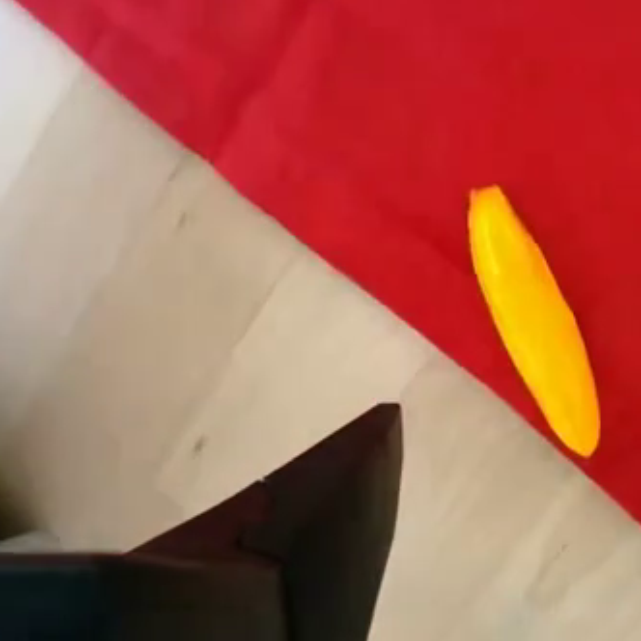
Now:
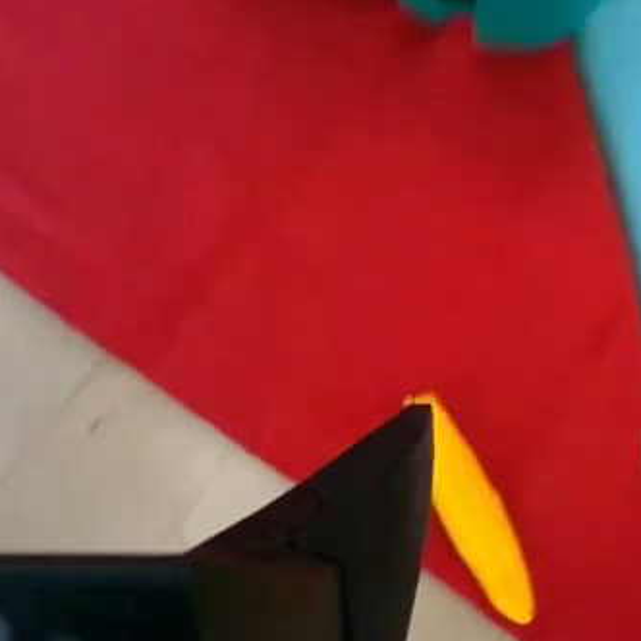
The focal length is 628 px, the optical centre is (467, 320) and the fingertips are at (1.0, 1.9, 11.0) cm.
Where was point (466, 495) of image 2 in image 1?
[525, 303]
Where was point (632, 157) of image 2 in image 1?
out of view
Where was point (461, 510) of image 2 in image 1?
[518, 321]
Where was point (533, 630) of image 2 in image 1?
[595, 463]
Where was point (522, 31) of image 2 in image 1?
out of view
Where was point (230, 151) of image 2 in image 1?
out of view
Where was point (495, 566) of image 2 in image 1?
[556, 389]
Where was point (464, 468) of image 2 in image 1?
[528, 274]
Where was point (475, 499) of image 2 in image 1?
[537, 309]
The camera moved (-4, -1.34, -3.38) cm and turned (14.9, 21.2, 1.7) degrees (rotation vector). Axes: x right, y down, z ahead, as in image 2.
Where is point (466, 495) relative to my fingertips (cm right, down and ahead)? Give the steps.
Same point in image 1: (525, 303)
Lens distortion: small
Corrected for the turn = (525, 303) rotated by (-14.9, -21.2, -1.7) degrees = (287, 475)
Shift in x = 287 - 466 = -179 px
Pixels from centre = 287 - 467 = -180 px
Depth = (focal length · move right - pixels from centre · move ahead) / shift = (628 · (-4) - (-180) · (-3.38)) / (-179) = (-2512 - 608.4) / (-179) = -3120.4 / (-179) = 17.4 cm
Right of the camera = (x - centre x) · depth / focal length = (466 - 467) · 17.4 / 628 = 0.0 cm
Down from the camera = (y - centre y) · depth / focal length = (495 - 320) · 17.4 / 628 = 4.8 cm
From the fingertips = (right, down, depth) - fingertips = (0.0, 4.8, 17.4) - (1.0, 1.9, 11.0) = (-1.0, 2.9, 6.4) cm
Between the fingers? no
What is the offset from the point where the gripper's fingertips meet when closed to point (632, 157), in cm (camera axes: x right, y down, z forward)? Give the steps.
Same point in image 1: out of view, so can't triangulate
Estimated depth ≈ 21.9 cm
Right of the camera = (x - centre x) · depth / focal length = (632 - 467) · 21.9 / 628 = 5.8 cm
Down from the camera = (y - centre y) · depth / focal length = (157 - 320) · 21.9 / 628 = -5.7 cm
From the fingertips = (right, down, depth) - fingertips = (5.8, -5.7, 21.9) - (1.0, 1.9, 11.0) = (4.8, -7.6, 10.9) cm
Between the fingers? no
